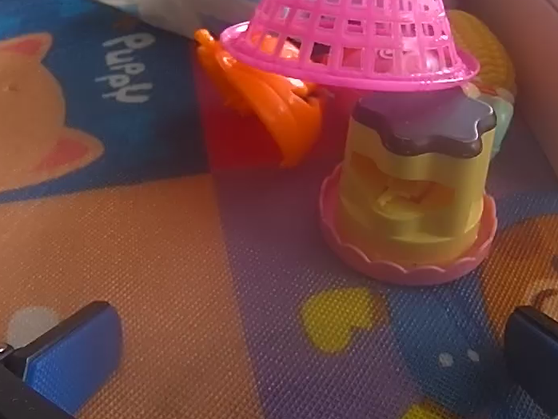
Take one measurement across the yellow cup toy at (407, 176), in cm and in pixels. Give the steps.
Actual size ≈ 5.0 cm
Opposite edges: (406, 273), (409, 94)
Size in pixels = √((409 - 406)² + (273 - 94)²) = 179 px
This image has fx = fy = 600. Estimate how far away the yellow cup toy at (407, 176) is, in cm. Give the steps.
Depth = focal length × actual size / size in pixels = 600 × 5.0 / 179 = 16.8 cm
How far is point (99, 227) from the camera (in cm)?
18.6
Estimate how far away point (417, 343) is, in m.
0.154
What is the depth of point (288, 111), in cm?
18.9
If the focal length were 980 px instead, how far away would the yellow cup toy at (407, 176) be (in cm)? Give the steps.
Depth = focal length × actual size / size in pixels = 980 × 5.0 / 179 = 27.4 cm
